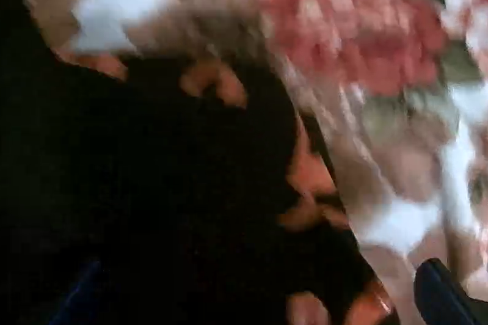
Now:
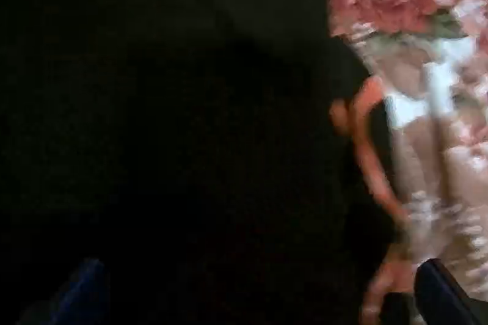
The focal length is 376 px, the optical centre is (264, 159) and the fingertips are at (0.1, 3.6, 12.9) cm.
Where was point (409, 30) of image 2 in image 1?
[412, 85]
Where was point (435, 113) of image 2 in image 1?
[451, 221]
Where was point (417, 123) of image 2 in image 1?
[427, 242]
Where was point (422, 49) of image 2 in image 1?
[431, 113]
